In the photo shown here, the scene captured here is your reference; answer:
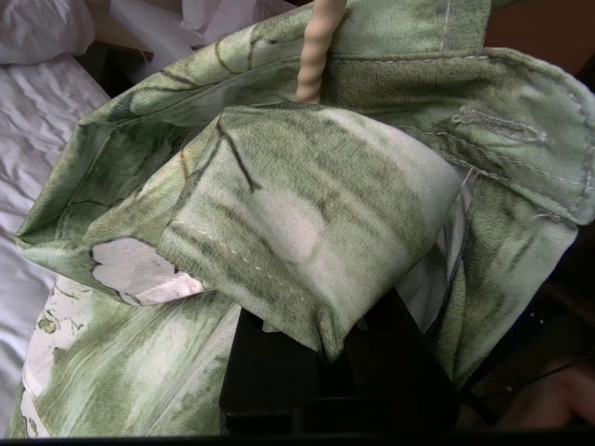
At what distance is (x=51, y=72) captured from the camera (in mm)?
863

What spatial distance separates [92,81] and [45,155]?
39.3cm

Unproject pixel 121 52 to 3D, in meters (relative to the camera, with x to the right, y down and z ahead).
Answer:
(-0.748, -0.722, 1.642)

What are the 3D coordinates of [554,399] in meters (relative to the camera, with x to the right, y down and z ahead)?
(0.693, 0.479, 1.118)

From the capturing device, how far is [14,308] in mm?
418

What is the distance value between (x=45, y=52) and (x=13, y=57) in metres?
0.096

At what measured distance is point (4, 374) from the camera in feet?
1.200

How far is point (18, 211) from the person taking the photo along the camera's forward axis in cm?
52.7

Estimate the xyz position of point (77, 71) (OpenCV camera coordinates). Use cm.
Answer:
(-54.3, -37.4, 94.9)

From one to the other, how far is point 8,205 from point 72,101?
378 millimetres

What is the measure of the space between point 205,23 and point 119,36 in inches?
15.11

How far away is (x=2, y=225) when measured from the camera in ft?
1.607

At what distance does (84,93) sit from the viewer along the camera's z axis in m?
0.871

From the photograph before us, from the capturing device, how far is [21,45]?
0.783 metres

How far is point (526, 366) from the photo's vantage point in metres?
1.218

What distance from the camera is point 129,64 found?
1.646 meters
